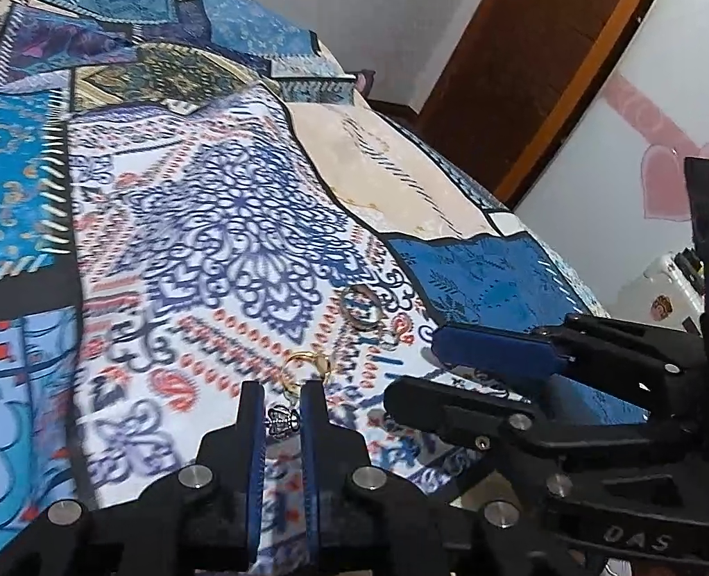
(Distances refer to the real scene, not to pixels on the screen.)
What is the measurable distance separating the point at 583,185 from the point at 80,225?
1.262 m

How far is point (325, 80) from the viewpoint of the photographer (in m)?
0.577

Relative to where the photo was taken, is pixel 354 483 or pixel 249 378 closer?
pixel 354 483

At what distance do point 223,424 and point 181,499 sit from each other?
0.222 feet

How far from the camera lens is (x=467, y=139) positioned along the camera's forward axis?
195.3 centimetres

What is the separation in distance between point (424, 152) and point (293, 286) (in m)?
0.289

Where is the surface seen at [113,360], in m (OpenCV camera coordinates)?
(-0.083, 0.026, 0.129)

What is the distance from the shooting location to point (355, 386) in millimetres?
167

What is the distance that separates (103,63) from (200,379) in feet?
1.303

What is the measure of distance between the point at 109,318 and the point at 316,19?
1.765m

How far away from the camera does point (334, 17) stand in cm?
154.6

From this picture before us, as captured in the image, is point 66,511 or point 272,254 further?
point 272,254

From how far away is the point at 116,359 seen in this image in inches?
5.11

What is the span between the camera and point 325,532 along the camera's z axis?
0.069 m

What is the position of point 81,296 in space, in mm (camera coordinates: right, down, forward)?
(-127, 4, 171)

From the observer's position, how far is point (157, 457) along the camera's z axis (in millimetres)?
116

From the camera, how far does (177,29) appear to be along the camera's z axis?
1.787 ft

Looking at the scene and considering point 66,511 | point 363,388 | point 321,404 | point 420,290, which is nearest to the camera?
point 66,511

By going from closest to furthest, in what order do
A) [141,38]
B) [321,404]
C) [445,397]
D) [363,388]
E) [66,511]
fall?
[66,511] → [321,404] → [445,397] → [363,388] → [141,38]

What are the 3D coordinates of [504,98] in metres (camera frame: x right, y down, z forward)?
(0.714, -0.855, 1.743)

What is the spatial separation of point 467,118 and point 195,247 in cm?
205.0

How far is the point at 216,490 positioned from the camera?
0.073 meters

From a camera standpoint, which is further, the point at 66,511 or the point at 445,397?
the point at 445,397
